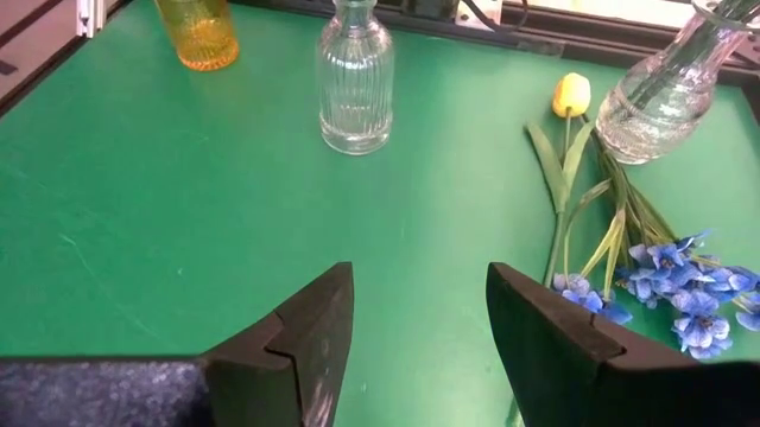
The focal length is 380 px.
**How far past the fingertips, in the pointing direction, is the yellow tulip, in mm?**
~291 millimeters

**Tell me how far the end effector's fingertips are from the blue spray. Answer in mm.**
~237 millimeters

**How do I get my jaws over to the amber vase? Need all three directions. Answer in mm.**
189 millimeters left / 97 millimeters up / 315 millimeters forward

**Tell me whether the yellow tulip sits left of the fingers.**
no

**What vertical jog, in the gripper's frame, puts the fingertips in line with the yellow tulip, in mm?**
39 millimeters up

